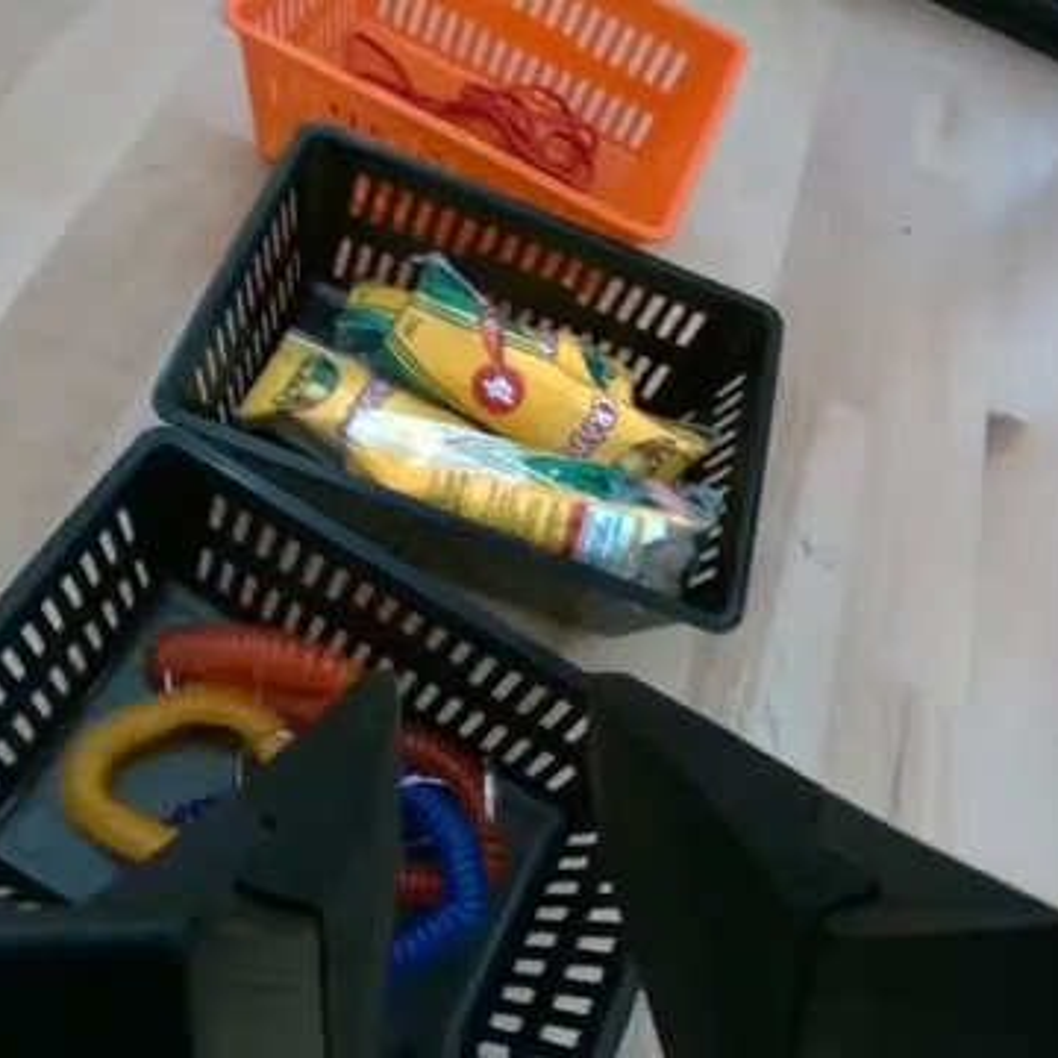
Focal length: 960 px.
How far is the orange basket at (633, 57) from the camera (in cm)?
31.9
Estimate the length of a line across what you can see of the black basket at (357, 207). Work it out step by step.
True size ~ 15.5 cm
Edges: (216, 280), (760, 502)
Size in pixels = sqrt((760 - 216)**2 + (502 - 280)**2) = 588 px
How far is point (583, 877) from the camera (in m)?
0.232
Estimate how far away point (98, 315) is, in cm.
29.7
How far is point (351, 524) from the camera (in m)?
0.254
